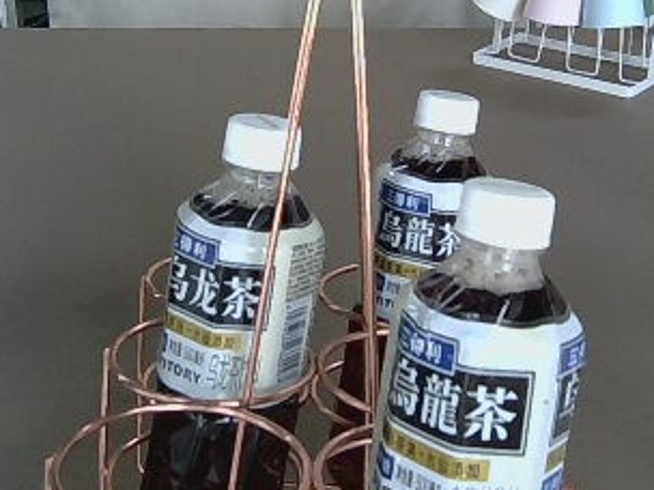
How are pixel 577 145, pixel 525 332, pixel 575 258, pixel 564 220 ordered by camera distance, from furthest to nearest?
pixel 577 145 > pixel 564 220 > pixel 575 258 > pixel 525 332

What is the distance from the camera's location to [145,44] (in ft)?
4.58

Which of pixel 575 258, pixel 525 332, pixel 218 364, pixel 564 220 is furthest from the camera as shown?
pixel 564 220

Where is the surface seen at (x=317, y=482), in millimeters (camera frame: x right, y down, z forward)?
(-4, 93, 404)

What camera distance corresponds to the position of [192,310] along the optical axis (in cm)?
40.6

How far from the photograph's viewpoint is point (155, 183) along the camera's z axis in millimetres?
977

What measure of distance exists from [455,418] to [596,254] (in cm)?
55.2

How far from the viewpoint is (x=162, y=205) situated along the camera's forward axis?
933mm

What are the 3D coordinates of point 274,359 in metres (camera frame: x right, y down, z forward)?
(-0.021, 0.047, 0.412)

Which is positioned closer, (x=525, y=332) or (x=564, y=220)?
(x=525, y=332)

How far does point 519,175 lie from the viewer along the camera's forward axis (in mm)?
1000

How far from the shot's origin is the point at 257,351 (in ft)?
1.30

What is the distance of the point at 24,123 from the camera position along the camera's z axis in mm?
1116

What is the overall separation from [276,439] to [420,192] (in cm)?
14.7

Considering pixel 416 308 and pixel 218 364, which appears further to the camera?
pixel 218 364

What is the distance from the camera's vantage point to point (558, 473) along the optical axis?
1.158 ft

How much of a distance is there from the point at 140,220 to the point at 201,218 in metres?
0.52

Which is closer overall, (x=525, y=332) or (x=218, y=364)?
(x=525, y=332)

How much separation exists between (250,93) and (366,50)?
244 millimetres

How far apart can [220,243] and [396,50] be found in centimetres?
103.8

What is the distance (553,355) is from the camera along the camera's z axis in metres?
0.33

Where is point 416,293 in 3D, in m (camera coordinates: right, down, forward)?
(0.031, 0.017, 0.347)

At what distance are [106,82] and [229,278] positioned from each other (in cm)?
91.2
